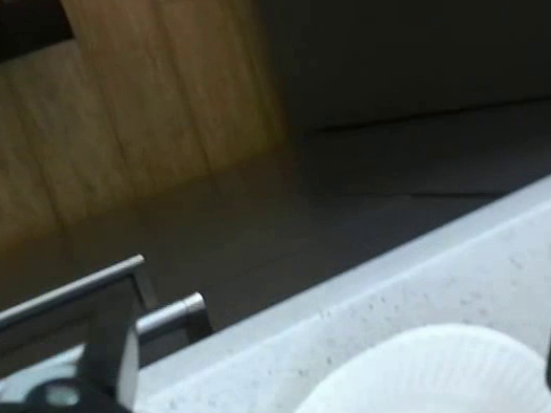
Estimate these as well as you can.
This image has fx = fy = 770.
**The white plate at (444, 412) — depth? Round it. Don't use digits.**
Thirty-seven centimetres

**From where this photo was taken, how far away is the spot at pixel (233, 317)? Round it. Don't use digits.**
Thirty-eight centimetres

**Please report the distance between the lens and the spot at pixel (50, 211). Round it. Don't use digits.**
One hundred twelve centimetres

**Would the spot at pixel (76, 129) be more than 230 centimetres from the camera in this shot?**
Nope

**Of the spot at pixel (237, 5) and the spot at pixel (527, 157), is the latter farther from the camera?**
Nope

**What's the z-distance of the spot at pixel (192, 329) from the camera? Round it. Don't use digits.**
Thirty-nine centimetres

